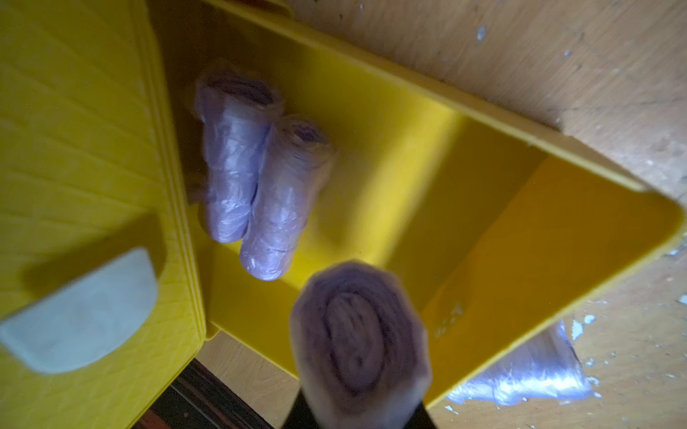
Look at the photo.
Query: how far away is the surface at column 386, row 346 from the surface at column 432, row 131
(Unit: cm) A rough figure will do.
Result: ~9 cm
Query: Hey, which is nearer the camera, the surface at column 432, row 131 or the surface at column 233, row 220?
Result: The surface at column 432, row 131
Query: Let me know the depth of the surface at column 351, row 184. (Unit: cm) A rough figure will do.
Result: ~15 cm
